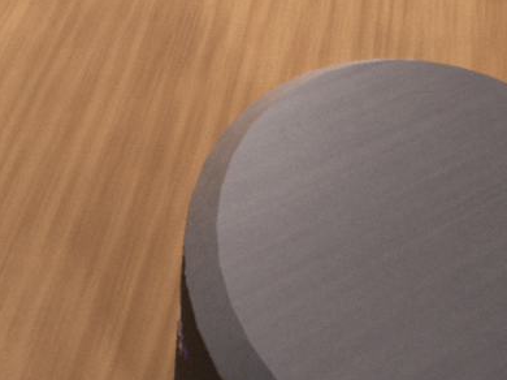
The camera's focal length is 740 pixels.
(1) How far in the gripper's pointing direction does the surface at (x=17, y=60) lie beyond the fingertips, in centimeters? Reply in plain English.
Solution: Around 16.1 cm to go.
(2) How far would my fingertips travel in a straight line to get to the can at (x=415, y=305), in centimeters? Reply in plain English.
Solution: About 3.2 cm.
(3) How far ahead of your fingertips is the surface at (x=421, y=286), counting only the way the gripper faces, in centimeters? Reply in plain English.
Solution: Something like 0.6 cm.
